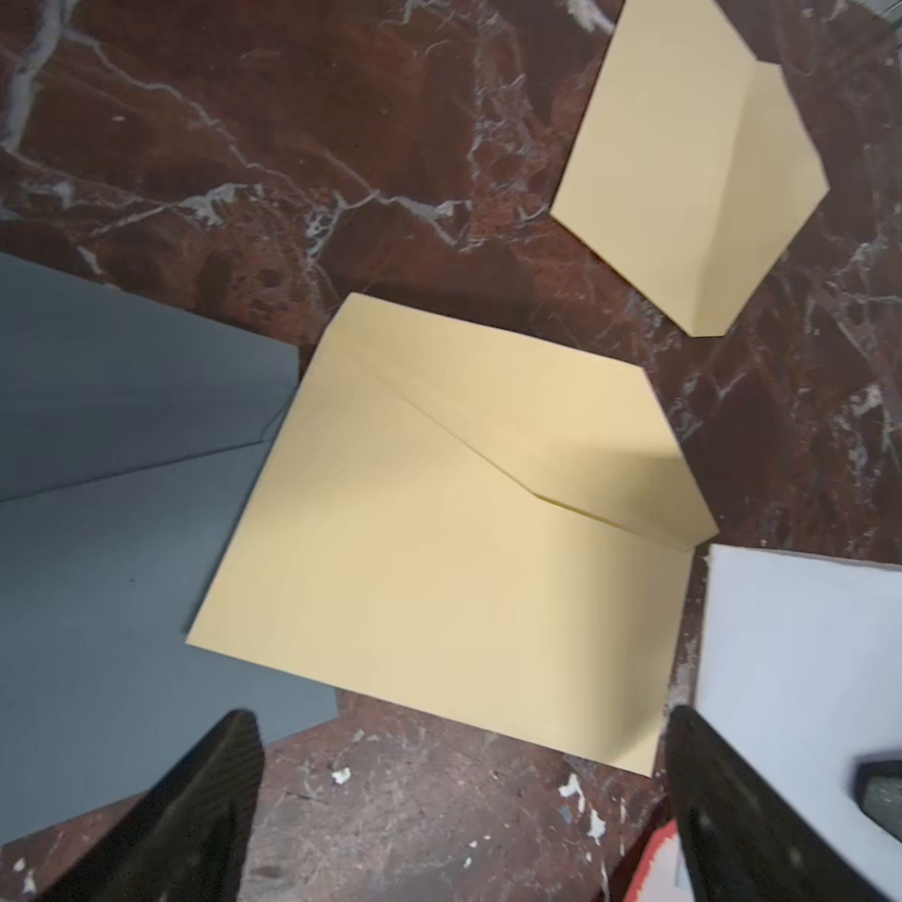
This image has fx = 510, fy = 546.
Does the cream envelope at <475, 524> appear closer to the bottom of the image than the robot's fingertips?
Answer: No.
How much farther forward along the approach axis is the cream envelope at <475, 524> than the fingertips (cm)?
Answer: Looks like 11.4 cm.
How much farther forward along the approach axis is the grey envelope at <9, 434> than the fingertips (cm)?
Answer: Looks like 6.7 cm.
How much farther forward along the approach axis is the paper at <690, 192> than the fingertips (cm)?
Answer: Looks like 27.6 cm.
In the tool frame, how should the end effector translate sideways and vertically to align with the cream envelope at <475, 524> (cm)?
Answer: You'd move 0.4 cm to the right and 3.5 cm down.
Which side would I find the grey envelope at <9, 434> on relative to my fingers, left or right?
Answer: Easy: left.
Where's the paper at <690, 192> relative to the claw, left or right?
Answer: Should be right.
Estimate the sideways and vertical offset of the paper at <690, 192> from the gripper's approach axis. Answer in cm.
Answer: The alignment correction needed for the paper at <690, 192> in gripper coordinates is 13.6 cm to the right and 7.9 cm up.
